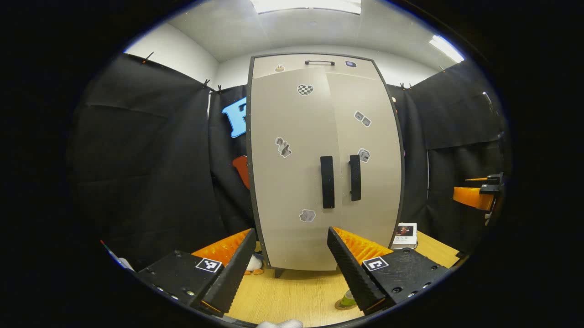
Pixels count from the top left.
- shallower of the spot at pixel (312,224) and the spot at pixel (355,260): the spot at pixel (355,260)
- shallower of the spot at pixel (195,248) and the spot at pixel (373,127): the spot at pixel (373,127)
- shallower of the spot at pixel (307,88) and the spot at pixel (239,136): the spot at pixel (307,88)
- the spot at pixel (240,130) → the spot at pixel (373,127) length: 91.2 cm
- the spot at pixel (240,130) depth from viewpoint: 101.0 cm
